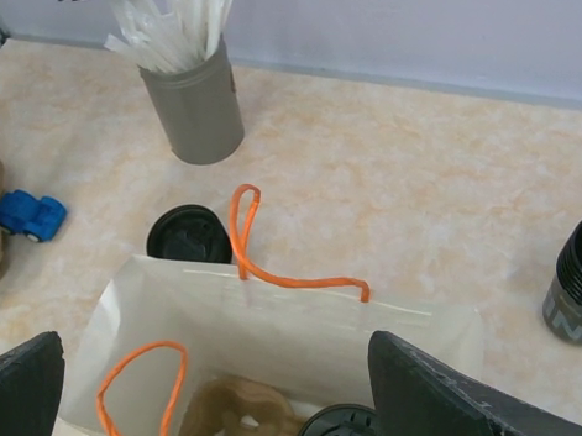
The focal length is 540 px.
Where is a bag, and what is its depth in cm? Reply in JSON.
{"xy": [263, 332], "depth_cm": 40.0}
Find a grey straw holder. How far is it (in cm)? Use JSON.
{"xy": [195, 94], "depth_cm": 63.4}
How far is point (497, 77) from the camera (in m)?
0.71
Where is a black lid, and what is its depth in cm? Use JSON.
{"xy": [188, 237], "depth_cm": 61.9}
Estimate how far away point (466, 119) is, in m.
0.69
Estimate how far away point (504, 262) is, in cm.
58.2
